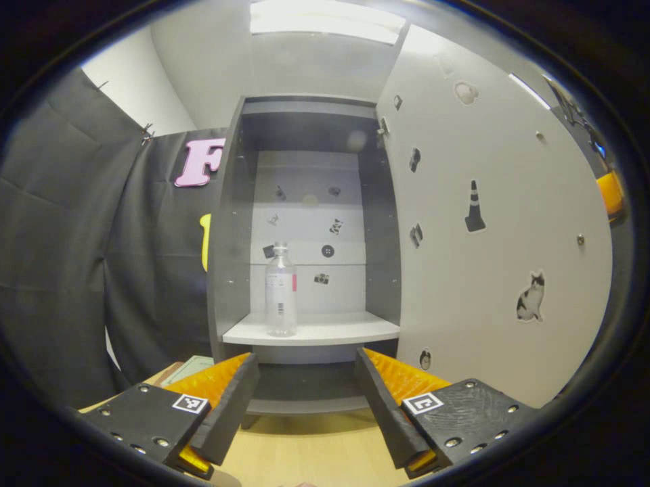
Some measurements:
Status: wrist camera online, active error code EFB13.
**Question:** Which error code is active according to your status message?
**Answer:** The active error code is EFB13.

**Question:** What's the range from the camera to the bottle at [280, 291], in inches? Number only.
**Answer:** 14.6

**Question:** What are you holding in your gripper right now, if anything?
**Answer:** Nothing, it's empty

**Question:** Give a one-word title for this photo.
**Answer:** Cabinet

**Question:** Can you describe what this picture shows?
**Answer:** A gripper with two open jaws faces an open grey cabinet with a clear bottle on its shelf and stickers on its door and back panel.

